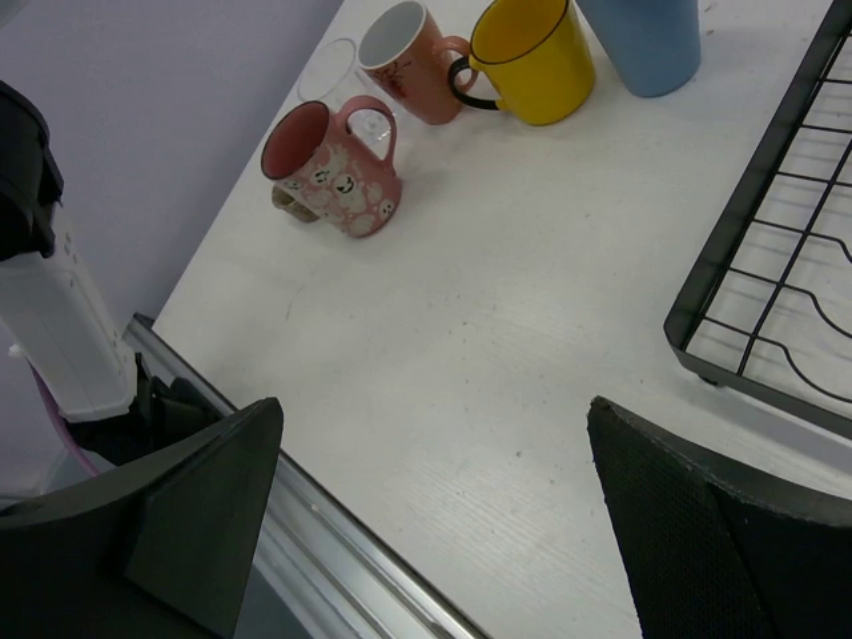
the dish rack seen at [759, 322] sideways distance from gripper ... right 20 cm
end effector tip to the salmon mug seen at [404, 52] distance ... 42 cm
gripper advance to level with the dish rack seen at [759, 322] ... 12 cm
the blue tumbler seen at [648, 39] or the patterned pink mug seen at [317, 136] nearest fingertips ... the blue tumbler
the yellow mug seen at [510, 32] lateral displacement ... right 7 cm
